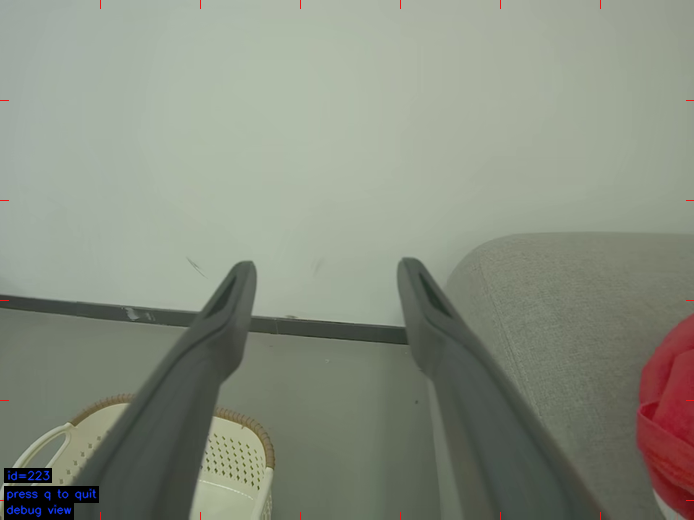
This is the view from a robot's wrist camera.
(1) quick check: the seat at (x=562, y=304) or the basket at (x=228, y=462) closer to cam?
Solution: The seat.
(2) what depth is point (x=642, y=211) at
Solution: 53.8 cm.
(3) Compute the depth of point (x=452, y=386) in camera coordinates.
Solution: 7.3 cm.
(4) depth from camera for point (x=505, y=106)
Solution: 47.8 cm.
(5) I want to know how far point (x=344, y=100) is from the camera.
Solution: 49.3 cm.
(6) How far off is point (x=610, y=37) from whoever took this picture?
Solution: 42.3 cm.
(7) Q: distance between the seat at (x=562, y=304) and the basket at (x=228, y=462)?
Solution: 45.4 cm.
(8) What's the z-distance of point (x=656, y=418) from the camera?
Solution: 19.6 cm.
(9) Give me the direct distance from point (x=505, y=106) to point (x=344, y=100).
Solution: 20.8 cm.
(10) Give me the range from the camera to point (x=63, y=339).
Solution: 75.9 cm.
